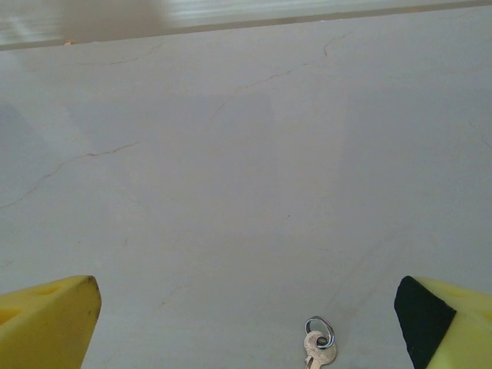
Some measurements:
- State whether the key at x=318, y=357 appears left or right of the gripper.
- Right.
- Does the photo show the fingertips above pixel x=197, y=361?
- Yes.
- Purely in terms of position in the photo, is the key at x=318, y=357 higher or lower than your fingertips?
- Lower.
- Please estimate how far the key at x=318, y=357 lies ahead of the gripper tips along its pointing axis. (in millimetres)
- Approximately 23 millimetres.
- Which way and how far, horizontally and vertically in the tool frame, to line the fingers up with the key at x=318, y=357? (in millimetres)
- Right by 34 millimetres, down by 67 millimetres.
